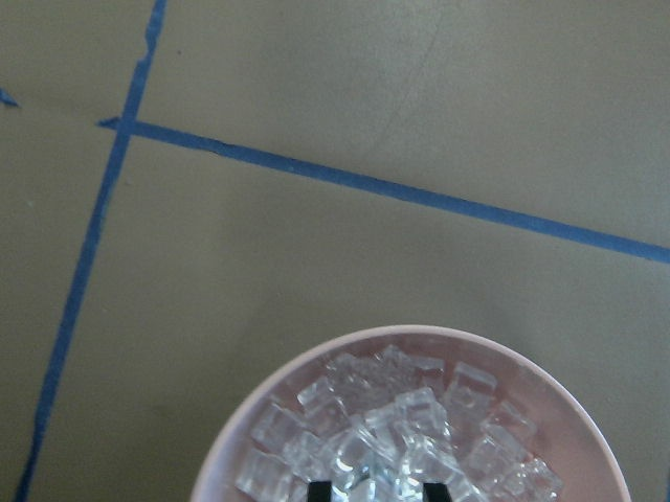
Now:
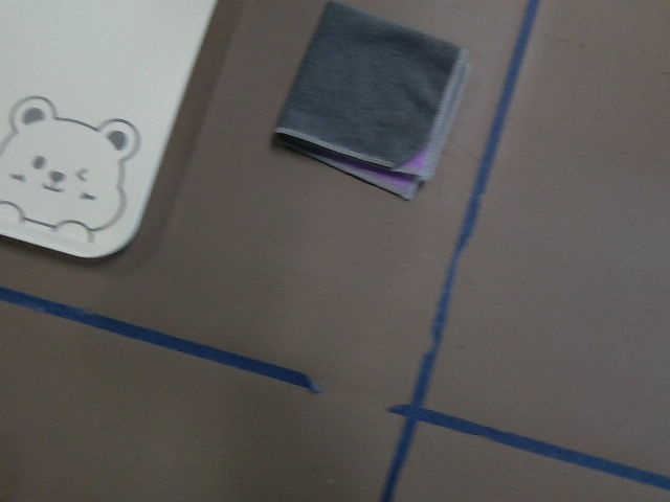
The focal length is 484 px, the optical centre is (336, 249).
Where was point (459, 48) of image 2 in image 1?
out of view
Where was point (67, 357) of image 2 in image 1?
out of view
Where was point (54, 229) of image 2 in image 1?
out of view
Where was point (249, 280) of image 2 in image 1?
out of view
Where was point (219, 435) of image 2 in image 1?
out of view
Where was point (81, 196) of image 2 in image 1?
out of view
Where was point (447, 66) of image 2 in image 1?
out of view
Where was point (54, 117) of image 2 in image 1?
out of view
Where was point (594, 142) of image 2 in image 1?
out of view
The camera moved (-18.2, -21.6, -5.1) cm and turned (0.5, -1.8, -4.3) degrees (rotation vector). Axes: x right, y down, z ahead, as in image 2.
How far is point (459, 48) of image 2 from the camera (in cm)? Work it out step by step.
Same point in image 1: out of view, so can't triangulate
Estimated depth ≈ 39.6 cm
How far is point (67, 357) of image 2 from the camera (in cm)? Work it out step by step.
Same point in image 1: out of view, so can't triangulate
Estimated depth ≈ 36.6 cm
